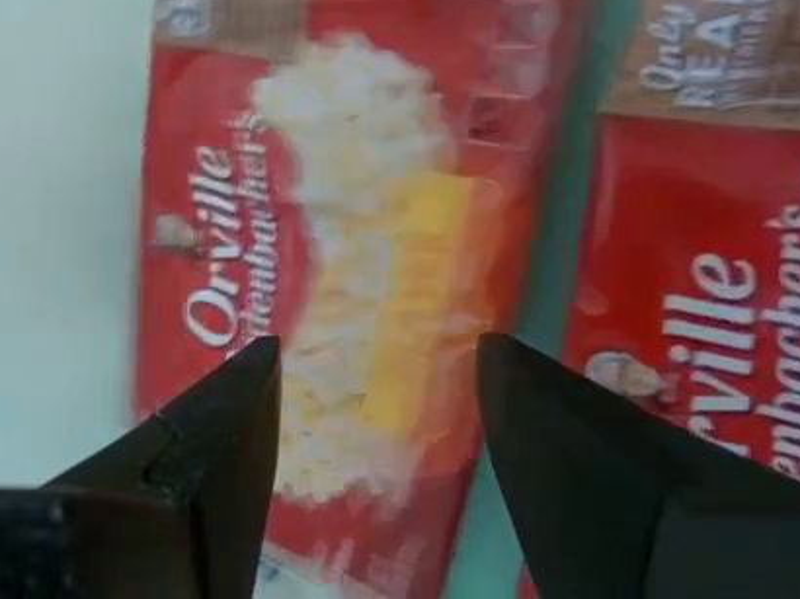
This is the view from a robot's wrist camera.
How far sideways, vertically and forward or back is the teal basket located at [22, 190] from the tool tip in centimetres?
left: 11.0 cm; up: 0.0 cm; forward: 11.2 cm

